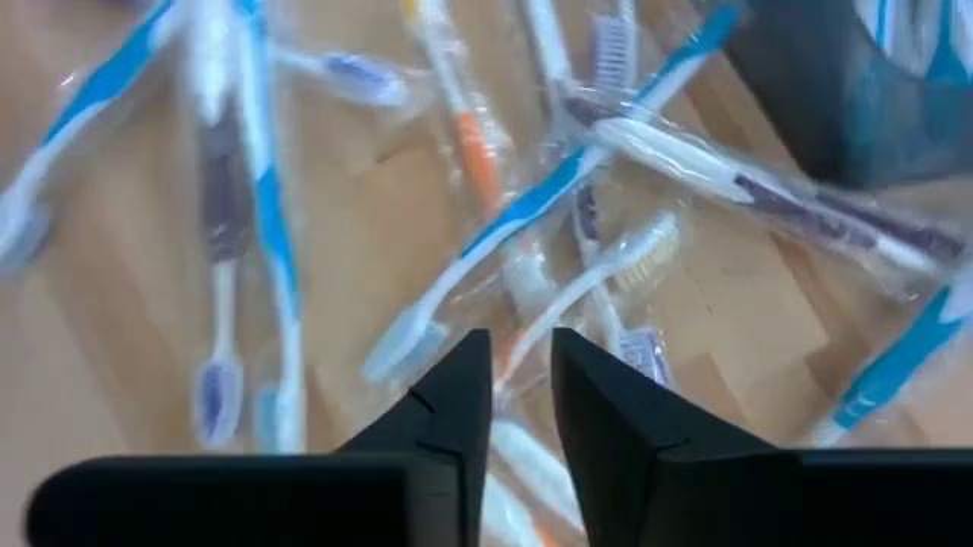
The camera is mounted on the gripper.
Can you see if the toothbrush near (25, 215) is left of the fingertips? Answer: Yes.
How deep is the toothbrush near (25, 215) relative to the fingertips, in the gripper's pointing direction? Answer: 7.7 centimeters in the pointing direction.
